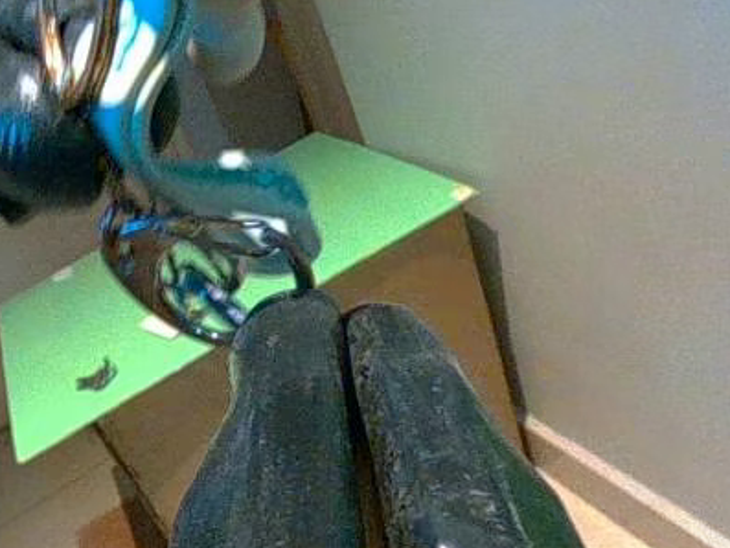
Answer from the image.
**Give me the range from the camera to the teal carabiner at (129,114).
(A) 10 cm
(B) 6 cm**
A

**The spot at pixel (581,61) and the spot at pixel (271,361): which of them is farther from the lens?
(A) the spot at pixel (581,61)
(B) the spot at pixel (271,361)**
A

**I'd like the distance from the camera to the spot at pixel (683,184).
(A) 114 cm
(B) 67 cm**
B

**i need the depth for the spot at pixel (319,48)
(A) 107 cm
(B) 211 cm
(C) 28 cm
(D) 54 cm**
A

